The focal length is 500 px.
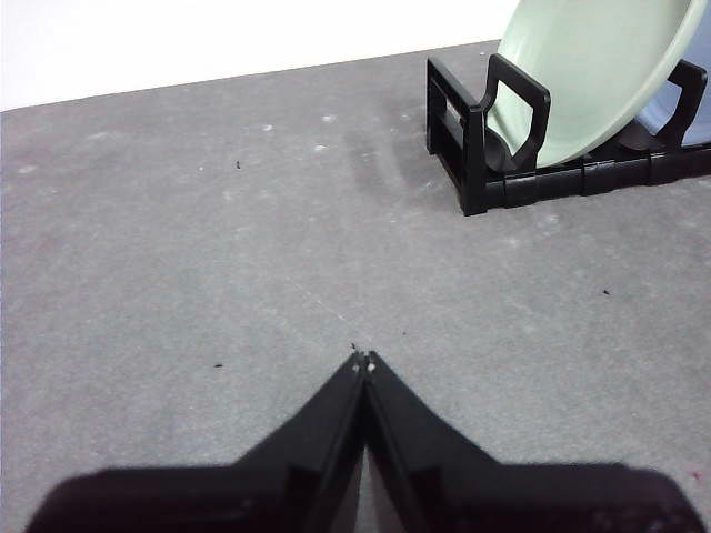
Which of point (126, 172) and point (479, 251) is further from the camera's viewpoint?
point (126, 172)

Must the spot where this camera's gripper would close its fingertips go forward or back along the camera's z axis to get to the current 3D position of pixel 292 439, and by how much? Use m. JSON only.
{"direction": "back", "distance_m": 0.046}

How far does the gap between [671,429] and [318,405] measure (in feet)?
0.609

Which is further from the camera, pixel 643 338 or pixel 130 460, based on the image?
pixel 643 338

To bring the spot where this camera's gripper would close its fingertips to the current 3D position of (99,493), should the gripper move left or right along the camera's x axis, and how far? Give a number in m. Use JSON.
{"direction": "left", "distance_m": 0.028}

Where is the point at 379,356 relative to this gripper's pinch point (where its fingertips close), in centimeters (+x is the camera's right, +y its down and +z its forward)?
(0.8, 2.0, 12.8)

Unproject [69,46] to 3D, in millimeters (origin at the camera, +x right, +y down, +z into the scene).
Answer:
(-363, -274, 624)

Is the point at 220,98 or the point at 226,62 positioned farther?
the point at 226,62

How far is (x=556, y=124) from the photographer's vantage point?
374 mm

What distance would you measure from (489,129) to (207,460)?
1.038 feet

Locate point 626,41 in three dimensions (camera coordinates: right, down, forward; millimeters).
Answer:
(174, -151, 337)

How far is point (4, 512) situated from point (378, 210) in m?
0.274

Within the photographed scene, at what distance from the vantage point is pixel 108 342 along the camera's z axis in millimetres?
288

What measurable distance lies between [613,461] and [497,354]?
0.229 ft

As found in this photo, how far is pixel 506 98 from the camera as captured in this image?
426 mm

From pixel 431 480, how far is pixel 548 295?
0.802 ft

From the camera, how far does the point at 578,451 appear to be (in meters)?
0.211

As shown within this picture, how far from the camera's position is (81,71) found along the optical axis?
64.3cm

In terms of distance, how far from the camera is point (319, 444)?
0.277 ft

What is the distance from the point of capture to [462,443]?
0.085 metres

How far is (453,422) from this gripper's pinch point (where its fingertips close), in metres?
0.111

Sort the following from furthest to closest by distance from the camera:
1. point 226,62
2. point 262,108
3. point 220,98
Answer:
point 226,62
point 220,98
point 262,108

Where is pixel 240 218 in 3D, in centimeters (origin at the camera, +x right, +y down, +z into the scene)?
(-9.4, -3.7, 38.4)

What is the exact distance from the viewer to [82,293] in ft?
1.070

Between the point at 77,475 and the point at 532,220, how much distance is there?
0.299m

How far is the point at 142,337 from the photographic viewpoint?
0.950 feet

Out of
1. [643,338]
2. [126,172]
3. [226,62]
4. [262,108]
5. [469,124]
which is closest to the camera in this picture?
[643,338]
